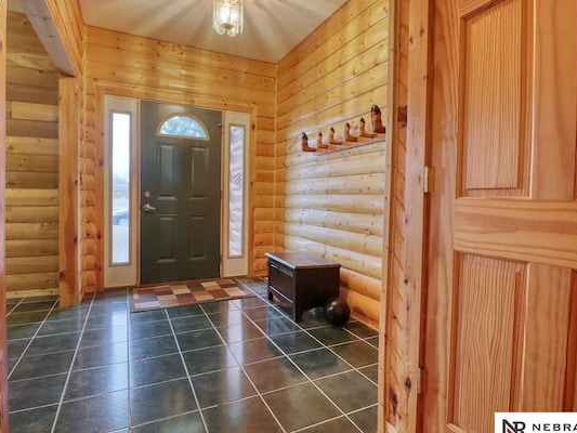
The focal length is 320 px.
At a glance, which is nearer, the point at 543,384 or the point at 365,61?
the point at 543,384

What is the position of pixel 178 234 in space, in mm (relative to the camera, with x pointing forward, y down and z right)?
(3739, 210, -1308)

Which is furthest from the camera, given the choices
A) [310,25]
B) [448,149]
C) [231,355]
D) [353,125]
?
[310,25]

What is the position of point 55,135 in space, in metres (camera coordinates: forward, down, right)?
(3.14, -0.82, -2.36)

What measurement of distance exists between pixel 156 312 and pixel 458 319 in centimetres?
249

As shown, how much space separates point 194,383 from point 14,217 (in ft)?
8.85

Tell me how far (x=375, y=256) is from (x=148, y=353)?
1809 mm

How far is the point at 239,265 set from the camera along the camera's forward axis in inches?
162

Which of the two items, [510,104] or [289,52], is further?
[289,52]

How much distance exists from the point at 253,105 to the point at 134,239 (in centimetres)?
219

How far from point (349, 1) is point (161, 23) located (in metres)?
1.87

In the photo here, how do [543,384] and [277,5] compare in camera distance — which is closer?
[543,384]

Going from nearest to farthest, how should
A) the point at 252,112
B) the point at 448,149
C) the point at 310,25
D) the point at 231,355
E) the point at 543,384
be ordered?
the point at 543,384 < the point at 448,149 < the point at 231,355 < the point at 310,25 < the point at 252,112

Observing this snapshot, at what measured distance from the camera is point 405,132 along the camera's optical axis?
129 centimetres

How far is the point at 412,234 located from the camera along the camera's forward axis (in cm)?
125

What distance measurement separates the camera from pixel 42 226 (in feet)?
10.3

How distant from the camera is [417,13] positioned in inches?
47.6

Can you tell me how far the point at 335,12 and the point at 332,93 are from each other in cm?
76

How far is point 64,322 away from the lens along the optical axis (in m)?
2.53

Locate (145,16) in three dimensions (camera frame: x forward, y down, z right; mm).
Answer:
(3116, -1984, -1423)

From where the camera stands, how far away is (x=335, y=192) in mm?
3154

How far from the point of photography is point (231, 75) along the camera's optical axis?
3965 millimetres

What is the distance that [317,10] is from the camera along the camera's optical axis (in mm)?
3087
